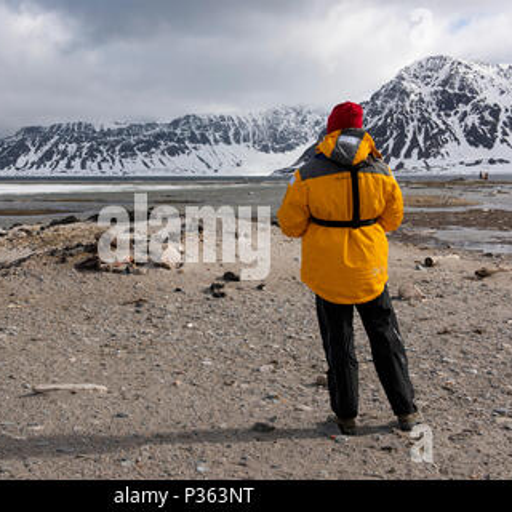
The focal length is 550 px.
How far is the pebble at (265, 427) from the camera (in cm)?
493.4
